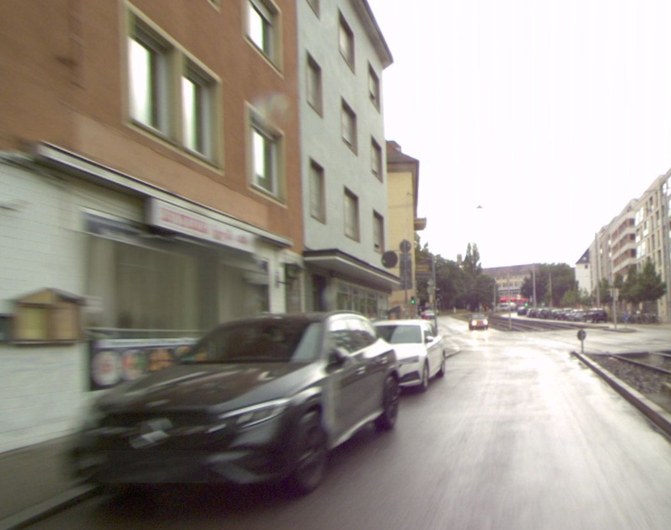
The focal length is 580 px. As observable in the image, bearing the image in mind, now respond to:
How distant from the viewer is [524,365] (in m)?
16.5

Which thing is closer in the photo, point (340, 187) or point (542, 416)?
point (542, 416)

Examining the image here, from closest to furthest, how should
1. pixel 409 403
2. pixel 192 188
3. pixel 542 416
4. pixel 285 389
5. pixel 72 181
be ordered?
1. pixel 285 389
2. pixel 542 416
3. pixel 72 181
4. pixel 409 403
5. pixel 192 188

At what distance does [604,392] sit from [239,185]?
8791 millimetres

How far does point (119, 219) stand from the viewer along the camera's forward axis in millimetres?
10062

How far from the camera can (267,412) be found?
5.03m

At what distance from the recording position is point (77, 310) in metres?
9.13

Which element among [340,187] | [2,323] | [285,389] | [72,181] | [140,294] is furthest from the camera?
[340,187]

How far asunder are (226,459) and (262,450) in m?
0.27

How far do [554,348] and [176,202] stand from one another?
16778 millimetres

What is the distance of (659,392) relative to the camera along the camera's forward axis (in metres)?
9.18

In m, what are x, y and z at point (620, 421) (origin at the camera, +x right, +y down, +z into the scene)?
(4.04, 2.24, 7.52)

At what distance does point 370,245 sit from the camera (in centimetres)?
2365

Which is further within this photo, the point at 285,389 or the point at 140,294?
the point at 140,294

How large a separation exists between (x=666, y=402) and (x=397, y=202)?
38.7 metres

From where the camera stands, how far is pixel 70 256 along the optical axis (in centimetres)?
907

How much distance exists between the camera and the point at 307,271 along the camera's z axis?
17.0 m

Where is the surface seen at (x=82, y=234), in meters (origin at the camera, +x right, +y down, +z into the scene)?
(-3.14, -0.36, 9.35)

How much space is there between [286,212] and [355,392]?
9673 millimetres

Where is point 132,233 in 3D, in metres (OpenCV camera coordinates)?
(-2.84, -0.42, 10.37)

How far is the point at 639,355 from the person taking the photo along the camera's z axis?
61.1 ft

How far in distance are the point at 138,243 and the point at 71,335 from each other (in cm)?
200

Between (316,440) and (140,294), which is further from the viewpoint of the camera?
(140,294)
